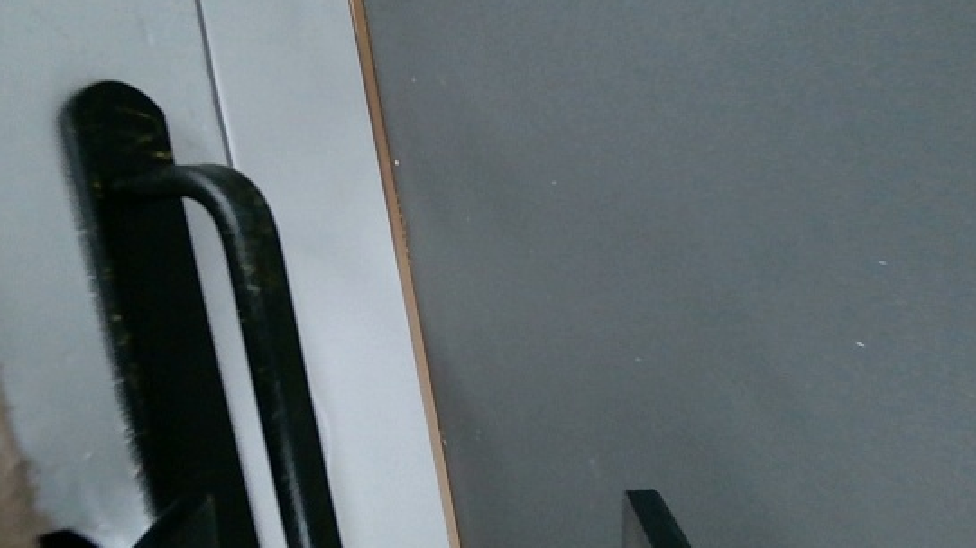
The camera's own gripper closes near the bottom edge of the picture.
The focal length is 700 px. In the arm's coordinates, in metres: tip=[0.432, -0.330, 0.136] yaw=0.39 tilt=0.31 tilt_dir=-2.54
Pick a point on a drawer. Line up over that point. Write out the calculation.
Drawer: at (46, 197)
Going straight down, the gripper lands at: (544, 365)
Gap right in the picture ≈ -0.065 m
Gap up in the picture ≈ 0.082 m
Picture right, in the arm's axes = (cos(yaw), sin(yaw)) = (cos(0.39), sin(0.39)) = (0.925, 0.380)
Picture up, in the arm's axes = (-sin(yaw), cos(yaw)) = (-0.380, 0.925)
Move = gap right × picture right + gap up × picture up = -0.065 × (0.925, 0.380) + 0.082 × (-0.380, 0.925) = (-0.091, 0.051) m
Goal = tip + move = (0.432, -0.330) + (-0.091, 0.051) = (0.341, -0.279) m
Distance to move = √((-0.091)² + 0.051²) = 0.104 m
Lined up already (within 0.02 m)? 0.104 ≥ 0.02, so no
